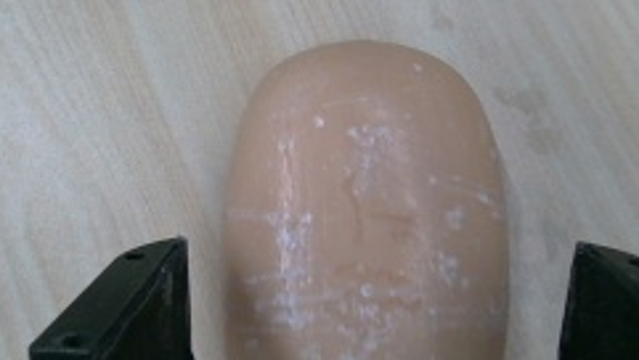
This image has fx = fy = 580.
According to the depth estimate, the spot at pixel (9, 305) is one hundred twenty-nine millimetres from the camera.
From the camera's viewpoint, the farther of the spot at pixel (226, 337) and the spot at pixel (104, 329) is the spot at pixel (226, 337).
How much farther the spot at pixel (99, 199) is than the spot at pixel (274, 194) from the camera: twenty-four millimetres.
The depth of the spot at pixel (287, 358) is one hundred four millimetres.
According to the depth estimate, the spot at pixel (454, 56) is one hundred forty-three millimetres from the camera.
